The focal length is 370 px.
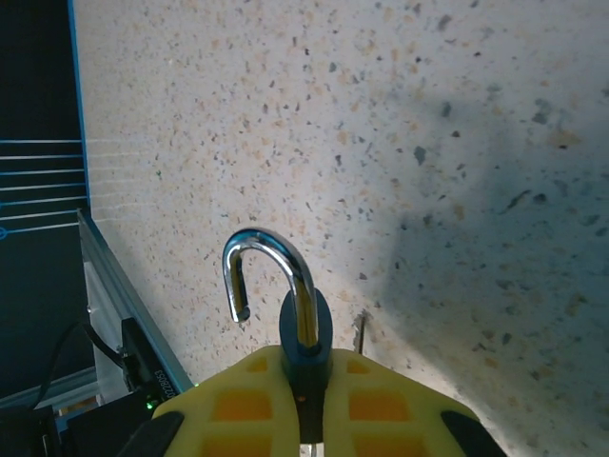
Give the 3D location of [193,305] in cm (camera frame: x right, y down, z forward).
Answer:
(-6.6, 4.3, 22.0)

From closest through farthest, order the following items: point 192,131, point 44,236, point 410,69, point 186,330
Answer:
point 410,69 → point 192,131 → point 186,330 → point 44,236

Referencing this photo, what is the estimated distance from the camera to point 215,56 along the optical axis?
0.515 ft

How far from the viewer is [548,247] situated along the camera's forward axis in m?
0.072

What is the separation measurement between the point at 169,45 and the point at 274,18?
0.092 m

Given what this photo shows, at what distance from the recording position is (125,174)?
0.289m

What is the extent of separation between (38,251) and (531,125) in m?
0.555

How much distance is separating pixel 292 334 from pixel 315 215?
0.172ft

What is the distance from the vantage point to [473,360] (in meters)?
0.088

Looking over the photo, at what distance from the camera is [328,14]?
0.346 feet

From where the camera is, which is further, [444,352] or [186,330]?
[186,330]

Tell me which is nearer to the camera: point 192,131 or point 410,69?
point 410,69

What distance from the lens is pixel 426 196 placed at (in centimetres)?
9.1

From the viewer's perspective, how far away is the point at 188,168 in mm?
196

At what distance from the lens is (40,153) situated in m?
0.426

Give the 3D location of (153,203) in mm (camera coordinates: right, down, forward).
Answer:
(-101, -19, 247)

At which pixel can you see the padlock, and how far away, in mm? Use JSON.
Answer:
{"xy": [318, 328], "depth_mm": 80}

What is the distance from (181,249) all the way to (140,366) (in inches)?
5.90

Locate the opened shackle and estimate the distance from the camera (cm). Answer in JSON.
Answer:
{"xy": [304, 300], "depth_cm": 7.4}
